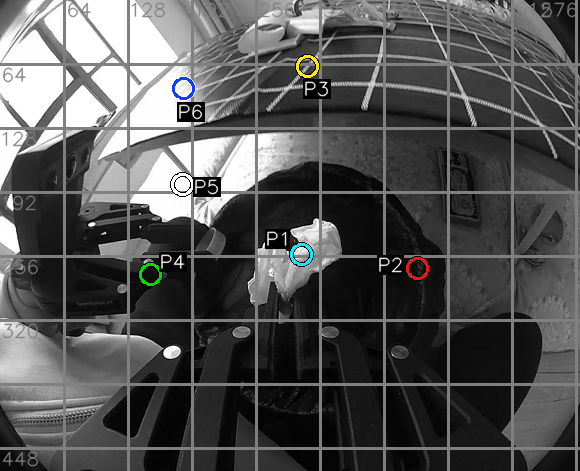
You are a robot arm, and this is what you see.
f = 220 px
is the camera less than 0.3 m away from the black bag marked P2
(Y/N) Y
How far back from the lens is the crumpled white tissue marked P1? 0.123 m
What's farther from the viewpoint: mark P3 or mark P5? mark P5
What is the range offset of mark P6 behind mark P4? 0.096 m
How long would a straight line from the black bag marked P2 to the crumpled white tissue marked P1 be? 0.089 m
